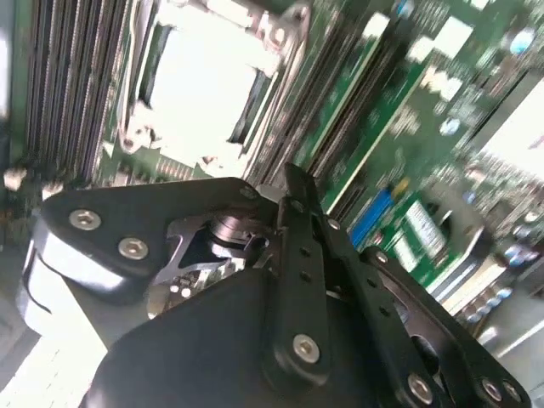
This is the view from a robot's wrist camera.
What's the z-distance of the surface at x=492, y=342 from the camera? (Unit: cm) Close to 23 cm.
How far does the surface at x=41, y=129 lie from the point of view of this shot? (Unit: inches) The surface at x=41, y=129 sits about 7 in away.
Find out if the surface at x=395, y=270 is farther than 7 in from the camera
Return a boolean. false
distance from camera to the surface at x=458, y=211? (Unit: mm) 139 mm.
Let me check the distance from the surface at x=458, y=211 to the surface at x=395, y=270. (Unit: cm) Close to 5 cm.
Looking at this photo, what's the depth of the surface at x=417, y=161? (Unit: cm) It's roughly 18 cm from the lens.
